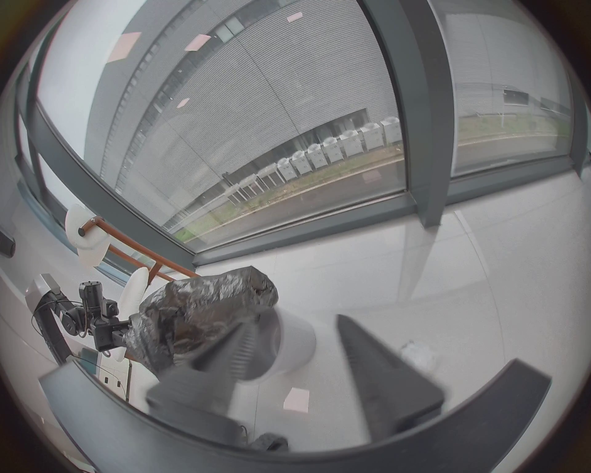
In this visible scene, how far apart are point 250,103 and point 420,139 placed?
0.482 m

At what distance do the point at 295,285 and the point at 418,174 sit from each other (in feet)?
1.966

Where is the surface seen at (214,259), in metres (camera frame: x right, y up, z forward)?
(-0.546, -0.151, 1.018)

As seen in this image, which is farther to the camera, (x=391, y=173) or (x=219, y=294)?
(x=391, y=173)

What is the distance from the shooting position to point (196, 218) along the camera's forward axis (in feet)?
2.725

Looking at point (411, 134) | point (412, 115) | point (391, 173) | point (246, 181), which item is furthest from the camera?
point (246, 181)

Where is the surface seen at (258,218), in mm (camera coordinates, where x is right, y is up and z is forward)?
(-186, 95, 805)

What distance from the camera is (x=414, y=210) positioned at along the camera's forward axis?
522 millimetres

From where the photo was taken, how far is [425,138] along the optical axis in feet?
0.921

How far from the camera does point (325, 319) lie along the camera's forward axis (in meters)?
0.501

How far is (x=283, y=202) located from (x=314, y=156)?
0.261 metres

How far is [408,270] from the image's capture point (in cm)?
44.7

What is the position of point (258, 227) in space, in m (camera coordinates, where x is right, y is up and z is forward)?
(-0.199, 0.052, 0.864)

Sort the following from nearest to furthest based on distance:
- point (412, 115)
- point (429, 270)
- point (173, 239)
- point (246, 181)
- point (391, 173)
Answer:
1. point (412, 115)
2. point (429, 270)
3. point (391, 173)
4. point (246, 181)
5. point (173, 239)

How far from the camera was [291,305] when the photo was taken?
59.4 centimetres

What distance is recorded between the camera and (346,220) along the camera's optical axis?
2.063ft

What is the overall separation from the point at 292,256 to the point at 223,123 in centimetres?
59.4

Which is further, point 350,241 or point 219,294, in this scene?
point 350,241

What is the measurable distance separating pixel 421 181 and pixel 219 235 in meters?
1.047

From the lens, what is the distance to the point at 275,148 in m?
0.497

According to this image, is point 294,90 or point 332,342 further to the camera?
point 332,342

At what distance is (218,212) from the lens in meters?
0.781

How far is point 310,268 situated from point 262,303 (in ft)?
1.389
